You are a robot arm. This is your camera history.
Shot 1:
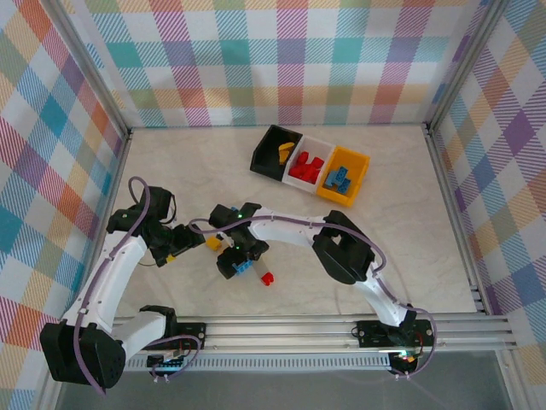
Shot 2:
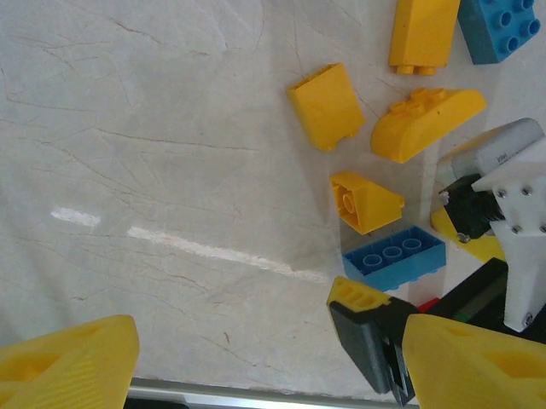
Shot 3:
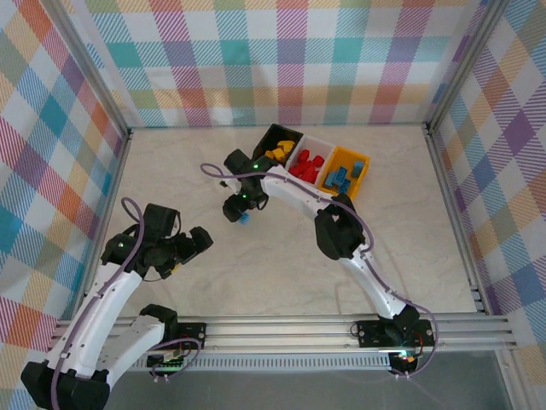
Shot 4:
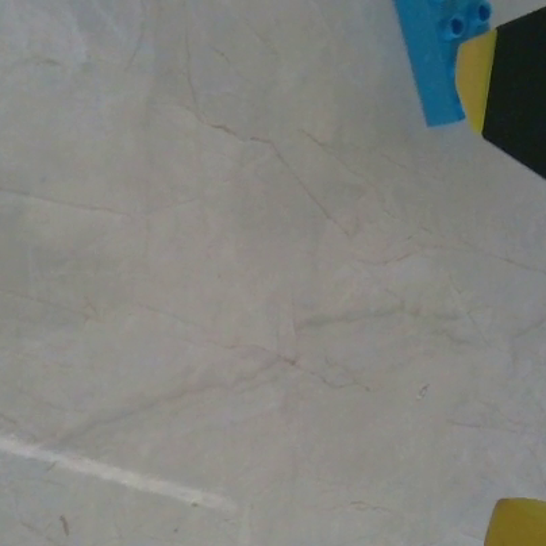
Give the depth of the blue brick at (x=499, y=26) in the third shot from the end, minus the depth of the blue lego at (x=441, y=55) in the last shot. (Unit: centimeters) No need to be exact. -4
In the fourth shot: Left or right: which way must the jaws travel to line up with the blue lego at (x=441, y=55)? right
